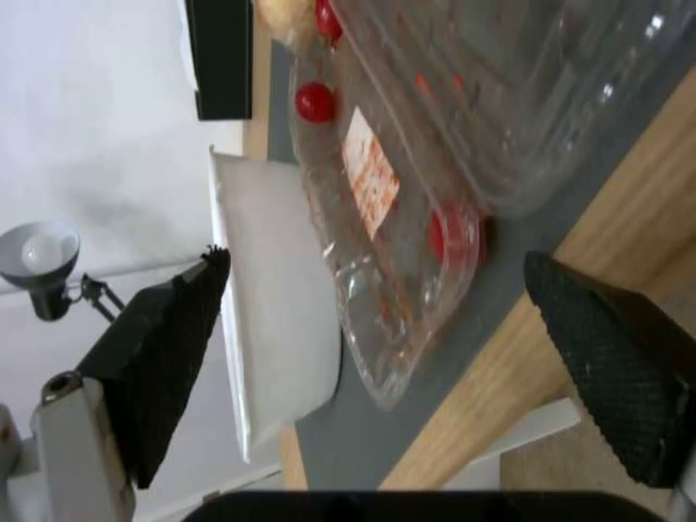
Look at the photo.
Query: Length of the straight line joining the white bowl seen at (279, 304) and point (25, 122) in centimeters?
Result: 72.3
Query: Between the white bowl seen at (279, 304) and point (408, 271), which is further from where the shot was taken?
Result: white bowl seen at (279, 304)
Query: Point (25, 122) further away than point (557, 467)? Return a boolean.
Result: False
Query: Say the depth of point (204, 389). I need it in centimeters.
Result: 122.0
